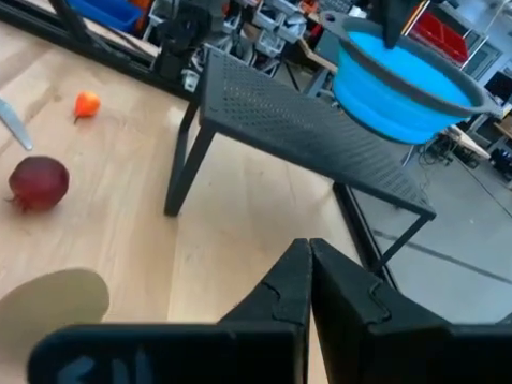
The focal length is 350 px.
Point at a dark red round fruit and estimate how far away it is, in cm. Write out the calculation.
Location: (39, 179)
Edges: (39, 157), (39, 210)
Size in pixels = 210 - 157 = 53 px
Physical size ≈ 4.8 cm
Depth = focal length × physical size / size in pixels = 350 × 4.8 / 53 = 31.7 cm
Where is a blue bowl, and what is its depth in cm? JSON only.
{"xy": [404, 92], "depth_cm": 34.3}
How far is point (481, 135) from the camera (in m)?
4.977
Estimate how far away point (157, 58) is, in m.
0.605
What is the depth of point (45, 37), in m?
0.541
